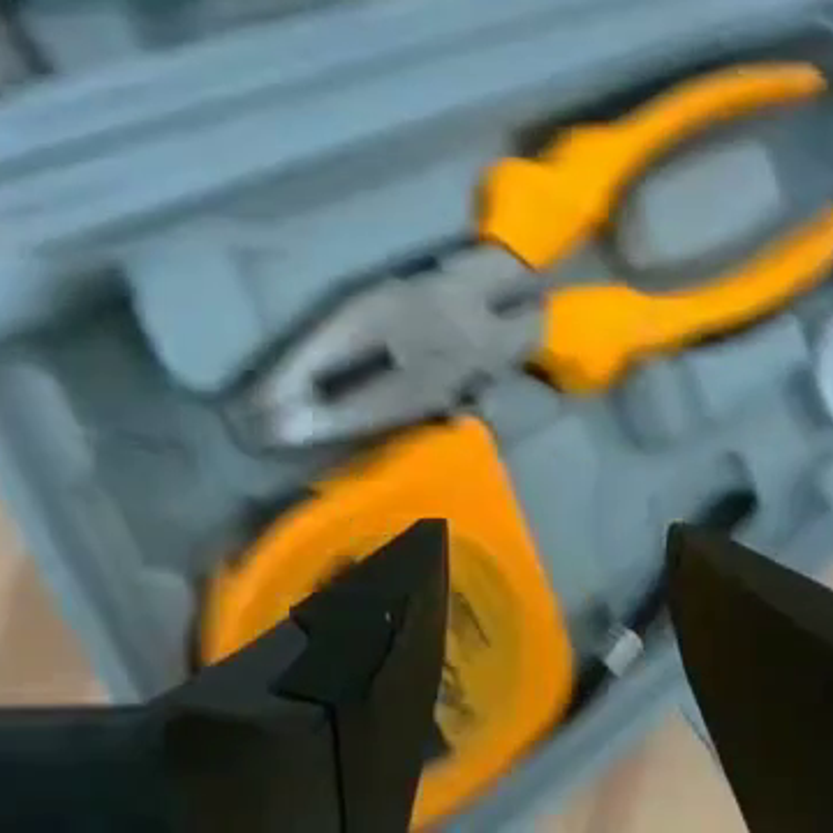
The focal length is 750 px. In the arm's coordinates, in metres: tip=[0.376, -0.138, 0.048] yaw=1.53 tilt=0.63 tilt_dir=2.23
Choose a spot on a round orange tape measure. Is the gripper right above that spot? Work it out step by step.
Round orange tape measure: at (500, 607)
Spot straight below the gripper: (481, 535)
Error right in the picture ≈ 0.005 m
Error up in the picture ≈ -0.013 m
Picture right, in the arm's axes = (cos(yaw), sin(yaw)) = (cos(1.53), sin(1.53)) = (0.041, 0.999)
Picture up, in the arm's axes = (-sin(yaw), cos(yaw)) = (-0.999, 0.041)
Move = error right · picture right + error up · picture up = 0.005 · (0.041, 0.999) + (-0.013) · (-0.999, 0.041) = (0.013, 0.004) m
Target = tip + move = (0.376, -0.138) + (0.013, 0.004) = (0.389, -0.134) m
Distance to move = √(0.013² + 0.004²) = 0.014 m
Lined up (within 0.02 m)? 0.014 < 0.02, so yes
